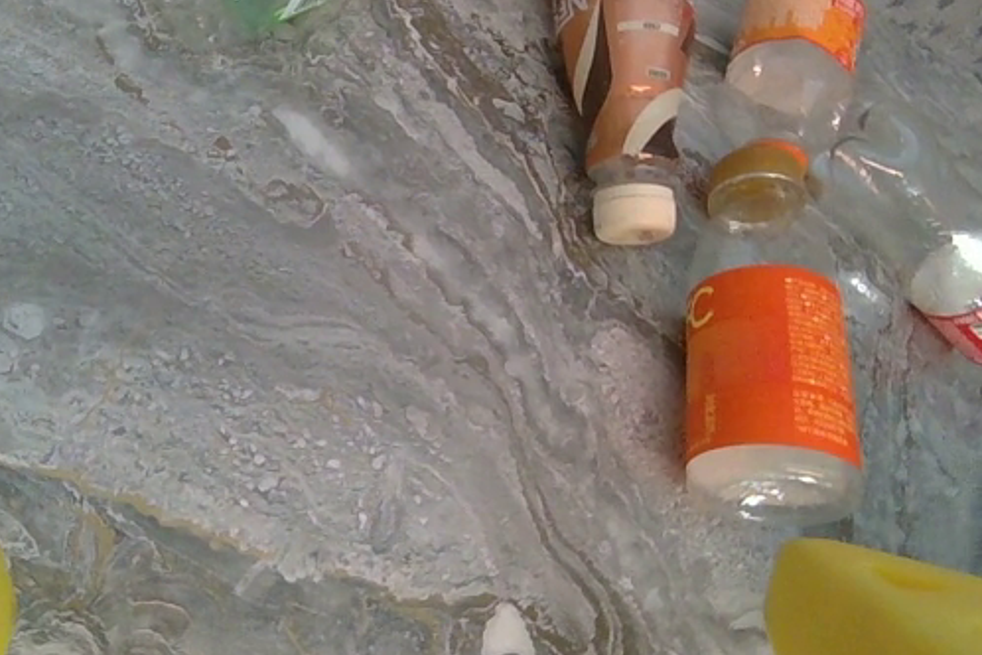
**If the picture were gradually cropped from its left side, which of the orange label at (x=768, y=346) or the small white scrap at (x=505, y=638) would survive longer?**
the orange label

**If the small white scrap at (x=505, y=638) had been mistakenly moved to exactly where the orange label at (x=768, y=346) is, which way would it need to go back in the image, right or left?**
left

